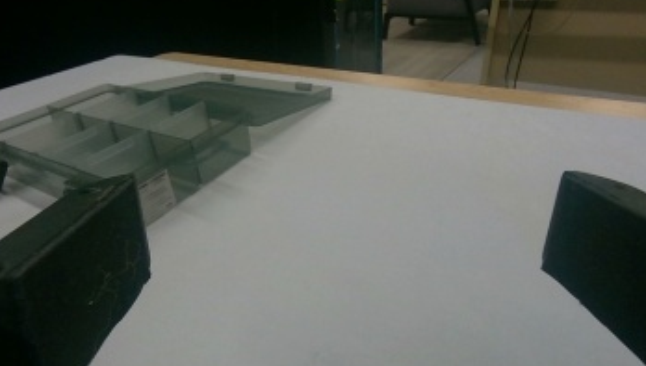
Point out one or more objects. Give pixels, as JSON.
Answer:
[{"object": "box", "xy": [123, 134]}]

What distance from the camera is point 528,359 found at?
6.67 inches

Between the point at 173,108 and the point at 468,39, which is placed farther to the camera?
the point at 468,39

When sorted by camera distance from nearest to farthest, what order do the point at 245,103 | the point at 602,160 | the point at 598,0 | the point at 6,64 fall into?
the point at 602,160, the point at 245,103, the point at 6,64, the point at 598,0

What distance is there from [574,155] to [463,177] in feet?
0.300

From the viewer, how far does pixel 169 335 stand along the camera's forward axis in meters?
0.196

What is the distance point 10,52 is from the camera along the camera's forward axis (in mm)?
810

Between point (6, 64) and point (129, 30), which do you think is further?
point (129, 30)

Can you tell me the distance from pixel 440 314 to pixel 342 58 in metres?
1.752

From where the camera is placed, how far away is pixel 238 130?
32.9cm

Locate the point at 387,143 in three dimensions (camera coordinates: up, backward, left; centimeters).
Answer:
(3.3, -35.0, -5.5)

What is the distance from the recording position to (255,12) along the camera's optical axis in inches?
55.06

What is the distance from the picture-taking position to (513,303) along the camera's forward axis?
0.639 ft

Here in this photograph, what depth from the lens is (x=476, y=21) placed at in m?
3.168

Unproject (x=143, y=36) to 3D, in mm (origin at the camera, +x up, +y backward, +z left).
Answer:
(381, -1049, 466)

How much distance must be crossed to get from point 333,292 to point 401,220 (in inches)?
2.86

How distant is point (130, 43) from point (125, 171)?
34.26 inches

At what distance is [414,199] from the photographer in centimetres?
27.6
